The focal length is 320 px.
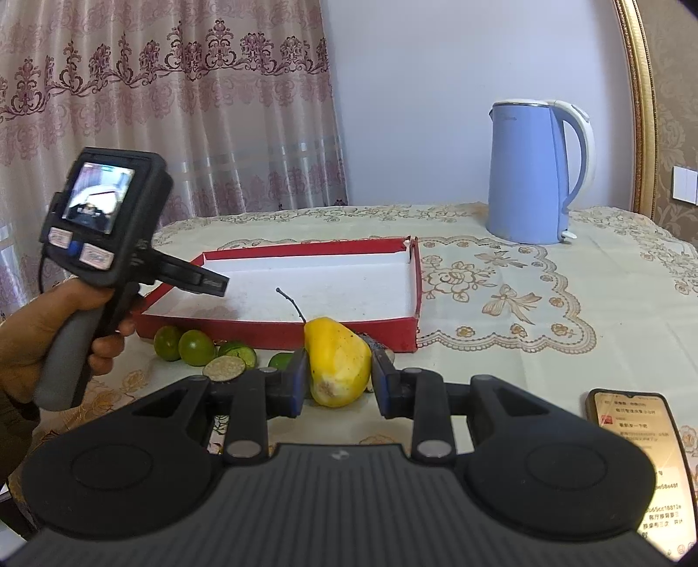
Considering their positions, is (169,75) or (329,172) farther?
(329,172)

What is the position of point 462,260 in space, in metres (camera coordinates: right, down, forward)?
(0.168, -0.023, 0.421)

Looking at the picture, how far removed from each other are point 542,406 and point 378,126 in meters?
1.406

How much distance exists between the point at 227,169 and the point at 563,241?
109.5 cm

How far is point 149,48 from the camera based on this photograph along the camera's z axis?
792 mm

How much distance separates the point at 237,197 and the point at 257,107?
0.373 m

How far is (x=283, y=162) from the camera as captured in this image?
1.309 meters

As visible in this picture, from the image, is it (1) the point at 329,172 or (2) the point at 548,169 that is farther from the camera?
(1) the point at 329,172

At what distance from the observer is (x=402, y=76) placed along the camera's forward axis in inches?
44.29

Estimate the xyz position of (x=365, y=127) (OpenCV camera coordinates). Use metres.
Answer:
(0.117, -0.658, 1.325)

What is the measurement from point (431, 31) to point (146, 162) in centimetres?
129.2

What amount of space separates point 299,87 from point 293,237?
3.254 ft

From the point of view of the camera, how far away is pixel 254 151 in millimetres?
1169

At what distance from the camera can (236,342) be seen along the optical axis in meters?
0.262

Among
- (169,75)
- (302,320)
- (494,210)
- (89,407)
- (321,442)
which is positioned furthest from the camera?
(169,75)

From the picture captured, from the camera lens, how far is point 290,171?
53.15 inches

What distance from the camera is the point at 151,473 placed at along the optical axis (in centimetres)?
4.4

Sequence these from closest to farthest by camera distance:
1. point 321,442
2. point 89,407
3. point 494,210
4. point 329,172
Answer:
point 321,442, point 89,407, point 494,210, point 329,172

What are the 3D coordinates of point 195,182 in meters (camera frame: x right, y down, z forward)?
(-0.508, -0.335, 1.045)

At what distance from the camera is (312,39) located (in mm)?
1210

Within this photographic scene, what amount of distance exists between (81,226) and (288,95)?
130.9 cm

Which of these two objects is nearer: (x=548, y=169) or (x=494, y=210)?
(x=548, y=169)

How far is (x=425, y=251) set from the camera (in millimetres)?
470
